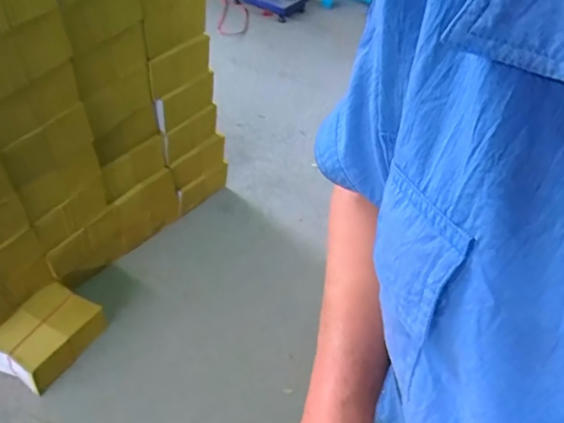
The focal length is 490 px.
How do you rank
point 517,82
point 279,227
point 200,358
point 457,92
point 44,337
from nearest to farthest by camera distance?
point 517,82, point 457,92, point 44,337, point 200,358, point 279,227

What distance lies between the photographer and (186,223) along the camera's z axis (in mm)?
1618

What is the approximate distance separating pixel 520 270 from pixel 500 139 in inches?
2.01

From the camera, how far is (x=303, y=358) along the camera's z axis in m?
1.332

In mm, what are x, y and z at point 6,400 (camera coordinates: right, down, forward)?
(-669, 459, 1142)

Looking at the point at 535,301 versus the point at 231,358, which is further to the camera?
the point at 231,358

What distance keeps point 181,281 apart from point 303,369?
0.432m

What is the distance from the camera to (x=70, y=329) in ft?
3.777

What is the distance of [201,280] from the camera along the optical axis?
1456 mm

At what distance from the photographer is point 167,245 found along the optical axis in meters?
1.532

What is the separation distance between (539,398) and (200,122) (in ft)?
4.807

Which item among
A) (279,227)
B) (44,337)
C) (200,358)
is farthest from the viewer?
(279,227)

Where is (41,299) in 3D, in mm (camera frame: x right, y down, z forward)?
(-598, 220, 1179)

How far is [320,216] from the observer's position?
69.77 inches

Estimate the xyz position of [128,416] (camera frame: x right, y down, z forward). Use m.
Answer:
(-0.363, 0.486, 1.133)

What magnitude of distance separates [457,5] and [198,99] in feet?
4.415

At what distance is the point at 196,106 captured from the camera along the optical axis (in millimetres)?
1508

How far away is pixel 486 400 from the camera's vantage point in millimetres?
201

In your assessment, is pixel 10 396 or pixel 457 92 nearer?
pixel 457 92

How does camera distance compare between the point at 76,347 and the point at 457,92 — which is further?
the point at 76,347

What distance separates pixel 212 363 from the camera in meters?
1.248

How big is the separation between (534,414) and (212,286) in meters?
1.289

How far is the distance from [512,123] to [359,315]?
0.184m
